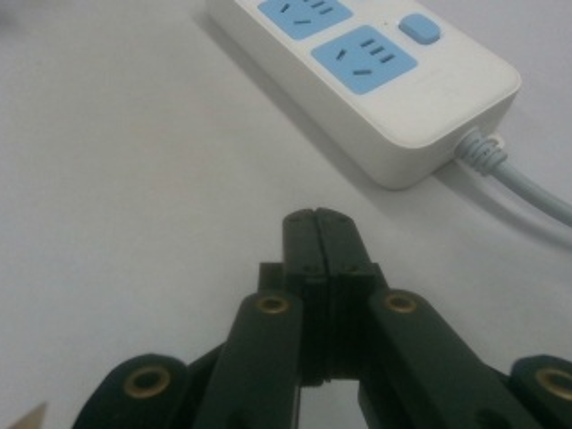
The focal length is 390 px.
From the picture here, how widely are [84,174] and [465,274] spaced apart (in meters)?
0.166

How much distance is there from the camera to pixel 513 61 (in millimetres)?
209

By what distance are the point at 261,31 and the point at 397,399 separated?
168 mm

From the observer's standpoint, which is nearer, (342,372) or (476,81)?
(342,372)

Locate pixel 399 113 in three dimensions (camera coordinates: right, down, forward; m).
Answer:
(0.044, -0.039, 0.150)

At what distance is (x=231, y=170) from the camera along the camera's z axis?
173mm

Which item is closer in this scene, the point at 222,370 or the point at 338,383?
the point at 222,370

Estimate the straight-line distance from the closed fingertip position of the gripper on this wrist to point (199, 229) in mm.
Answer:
63

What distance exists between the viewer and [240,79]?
202mm

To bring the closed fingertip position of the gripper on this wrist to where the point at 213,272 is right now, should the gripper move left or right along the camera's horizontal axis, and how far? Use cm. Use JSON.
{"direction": "left", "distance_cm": 3.5}

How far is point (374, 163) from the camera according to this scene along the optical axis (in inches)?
6.24

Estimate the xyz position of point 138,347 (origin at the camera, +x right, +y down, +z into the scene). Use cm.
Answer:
(-5.2, 4.7, 13.7)

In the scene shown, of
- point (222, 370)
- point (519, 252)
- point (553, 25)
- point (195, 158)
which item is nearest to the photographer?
point (222, 370)

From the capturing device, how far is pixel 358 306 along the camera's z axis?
0.081m

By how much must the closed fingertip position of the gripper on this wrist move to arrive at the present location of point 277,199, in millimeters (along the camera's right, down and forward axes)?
(-11, -13, 53)

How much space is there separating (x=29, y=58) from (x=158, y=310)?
0.170 metres

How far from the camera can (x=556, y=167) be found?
0.571ft

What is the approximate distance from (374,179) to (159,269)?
9.5 centimetres

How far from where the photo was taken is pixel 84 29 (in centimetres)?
22.4

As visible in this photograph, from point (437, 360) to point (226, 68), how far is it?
187 millimetres

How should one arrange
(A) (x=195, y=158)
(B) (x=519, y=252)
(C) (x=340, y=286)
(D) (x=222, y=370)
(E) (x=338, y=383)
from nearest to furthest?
(D) (x=222, y=370), (C) (x=340, y=286), (E) (x=338, y=383), (B) (x=519, y=252), (A) (x=195, y=158)

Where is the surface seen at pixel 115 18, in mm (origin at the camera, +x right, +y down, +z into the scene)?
(-102, -117, 229)

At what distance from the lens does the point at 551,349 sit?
136 millimetres

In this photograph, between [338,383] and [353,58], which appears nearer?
[338,383]

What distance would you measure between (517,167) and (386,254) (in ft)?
0.251

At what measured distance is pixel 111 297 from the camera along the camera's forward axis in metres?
0.145

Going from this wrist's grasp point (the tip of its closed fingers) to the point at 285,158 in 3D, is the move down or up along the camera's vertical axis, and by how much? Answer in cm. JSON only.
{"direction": "up", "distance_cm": 3.2}
